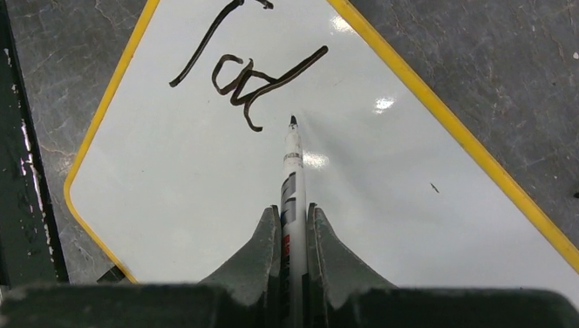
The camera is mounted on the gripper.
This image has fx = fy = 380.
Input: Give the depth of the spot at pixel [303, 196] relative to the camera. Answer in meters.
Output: 0.144
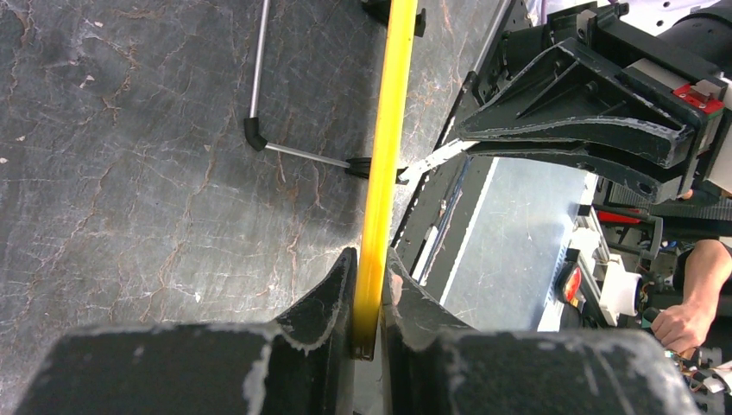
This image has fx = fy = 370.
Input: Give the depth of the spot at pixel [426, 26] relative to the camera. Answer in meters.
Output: 0.417
